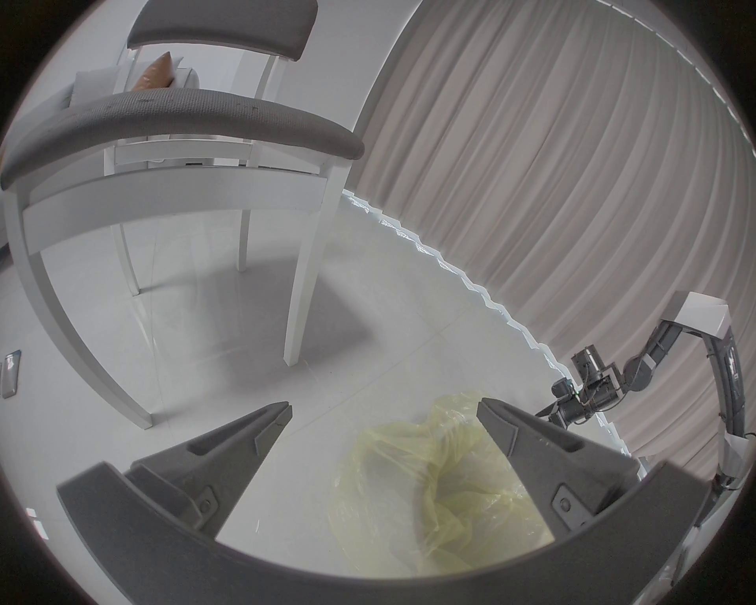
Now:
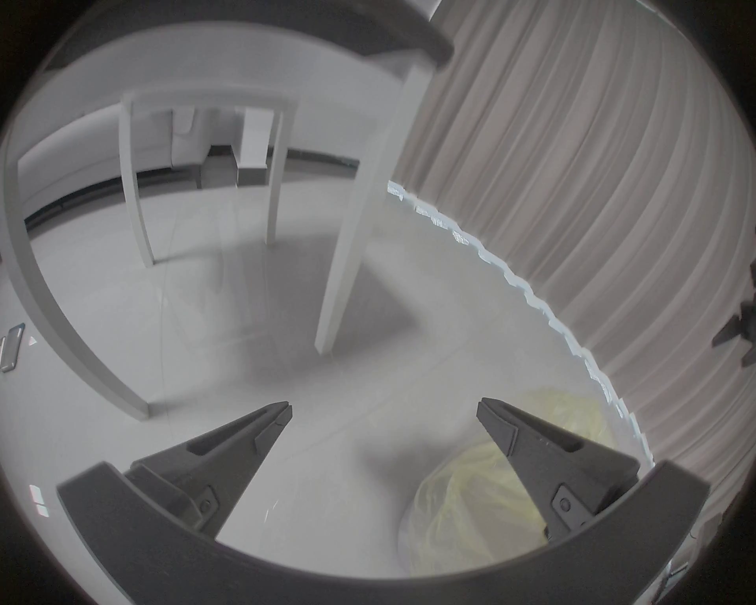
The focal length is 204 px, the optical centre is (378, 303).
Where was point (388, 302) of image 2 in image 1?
[346, 317]
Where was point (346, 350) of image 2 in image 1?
[310, 361]
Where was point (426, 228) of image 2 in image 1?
[389, 241]
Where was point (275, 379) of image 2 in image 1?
[252, 387]
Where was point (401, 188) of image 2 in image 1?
[366, 202]
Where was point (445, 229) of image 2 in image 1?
[409, 240]
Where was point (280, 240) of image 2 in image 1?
[251, 266]
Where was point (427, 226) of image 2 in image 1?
[390, 239]
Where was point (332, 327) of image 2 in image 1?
[295, 343]
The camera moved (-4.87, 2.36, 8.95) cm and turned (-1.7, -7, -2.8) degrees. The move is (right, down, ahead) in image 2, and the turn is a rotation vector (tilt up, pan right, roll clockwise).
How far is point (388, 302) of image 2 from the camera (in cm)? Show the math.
Same point in image 1: (346, 317)
Lens distortion: small
Corrected for the turn = (346, 317) rotated by (1.7, 7, 2.8) degrees = (371, 310)
Disparity in x = 371 - 388 = -17 px
Pixels from centre = 371 - 378 = -7 px
Depth = (focal length * move right - pixels from centre * move ahead) / disparity = (204 * (-4.87) - (-7) * 8.95) / (-17) = (-993.48 - (-62.65)) / (-17) = -930.83 / (-17) = 54.8 cm
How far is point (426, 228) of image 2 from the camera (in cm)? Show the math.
Same point in image 1: (389, 241)
Lens distortion: small
Corrected for the turn = (389, 241) rotated by (1.7, 7, 2.8) degrees = (418, 235)
Disparity in x = 418 - 426 = -8 px, too small to triangulate
Estimated depth ≈ 114.0 cm
